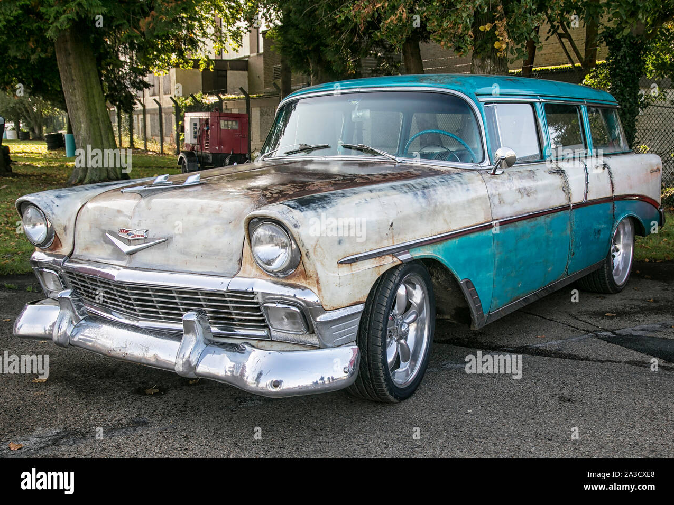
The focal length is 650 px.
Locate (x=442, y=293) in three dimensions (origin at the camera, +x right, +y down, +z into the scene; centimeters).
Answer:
(61, 23, 375)

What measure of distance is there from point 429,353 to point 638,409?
108 centimetres

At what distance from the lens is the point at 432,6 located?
8733 millimetres

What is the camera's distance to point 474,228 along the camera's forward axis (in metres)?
3.59

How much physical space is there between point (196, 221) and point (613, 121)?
4.18 metres

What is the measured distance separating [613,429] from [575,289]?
3.00 m

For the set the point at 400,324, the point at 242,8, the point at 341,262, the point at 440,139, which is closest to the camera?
the point at 341,262

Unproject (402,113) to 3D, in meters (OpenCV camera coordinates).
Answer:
(0.40, -0.85, 4.01)

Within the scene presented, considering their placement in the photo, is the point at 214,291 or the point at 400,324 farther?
the point at 400,324

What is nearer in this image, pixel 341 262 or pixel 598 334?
pixel 341 262

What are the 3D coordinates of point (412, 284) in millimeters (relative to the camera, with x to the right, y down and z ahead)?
(392, 169, 3396)

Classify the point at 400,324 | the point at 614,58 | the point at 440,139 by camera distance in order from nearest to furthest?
the point at 400,324 → the point at 440,139 → the point at 614,58

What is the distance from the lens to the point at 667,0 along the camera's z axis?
1014 centimetres

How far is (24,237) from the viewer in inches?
321

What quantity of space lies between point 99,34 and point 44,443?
13.6 m

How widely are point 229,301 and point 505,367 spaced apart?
5.95ft

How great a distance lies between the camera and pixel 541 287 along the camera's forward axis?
4.33 m

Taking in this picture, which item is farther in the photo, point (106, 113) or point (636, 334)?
point (106, 113)

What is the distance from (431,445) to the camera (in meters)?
2.88

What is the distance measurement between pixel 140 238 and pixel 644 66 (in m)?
11.0

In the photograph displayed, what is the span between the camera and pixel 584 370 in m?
3.86

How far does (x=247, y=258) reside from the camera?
287 centimetres
